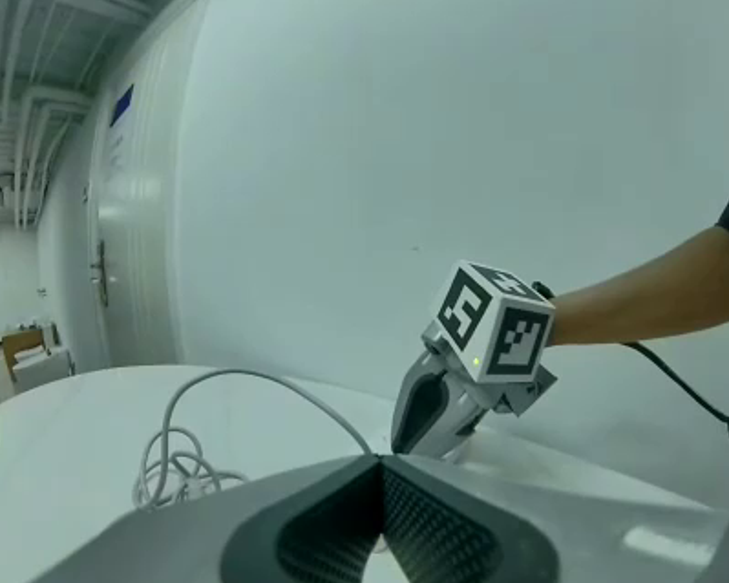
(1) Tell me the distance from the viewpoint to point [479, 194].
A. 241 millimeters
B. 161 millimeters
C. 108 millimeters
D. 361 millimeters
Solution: D.
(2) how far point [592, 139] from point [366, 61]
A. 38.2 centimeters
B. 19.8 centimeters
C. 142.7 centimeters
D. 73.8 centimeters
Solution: A.
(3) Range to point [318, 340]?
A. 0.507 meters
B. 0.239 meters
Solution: A.
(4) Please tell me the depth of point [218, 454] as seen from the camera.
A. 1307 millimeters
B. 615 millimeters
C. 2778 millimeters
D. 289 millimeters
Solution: D.
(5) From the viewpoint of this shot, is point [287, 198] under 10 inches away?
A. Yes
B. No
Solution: B.
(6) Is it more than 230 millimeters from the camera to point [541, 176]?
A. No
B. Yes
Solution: B.
